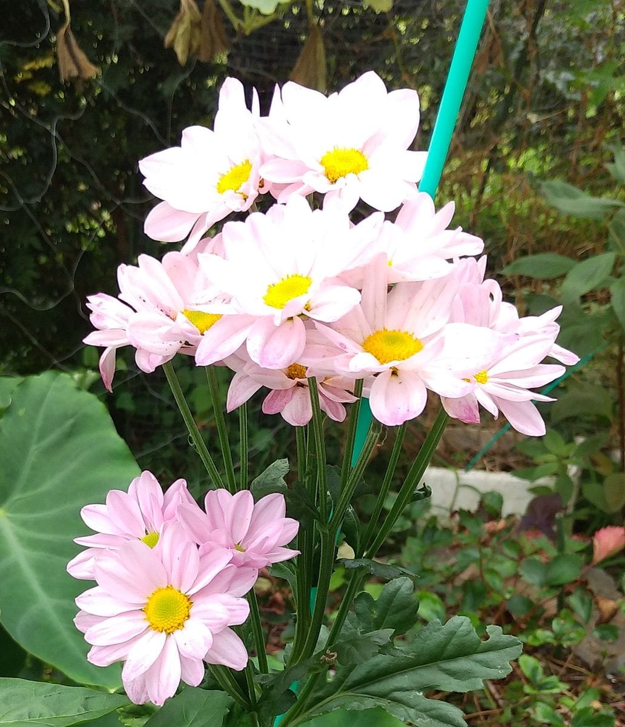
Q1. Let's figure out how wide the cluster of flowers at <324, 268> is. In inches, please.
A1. 5.9 inches

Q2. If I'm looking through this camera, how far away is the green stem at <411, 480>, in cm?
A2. 33.3 centimetres

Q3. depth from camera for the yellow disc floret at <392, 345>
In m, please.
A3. 0.286 metres

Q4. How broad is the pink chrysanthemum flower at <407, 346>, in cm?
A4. 5.8 centimetres

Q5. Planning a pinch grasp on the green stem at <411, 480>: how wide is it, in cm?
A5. 0.5 centimetres

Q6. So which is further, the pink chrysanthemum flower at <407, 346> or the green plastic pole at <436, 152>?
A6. The green plastic pole

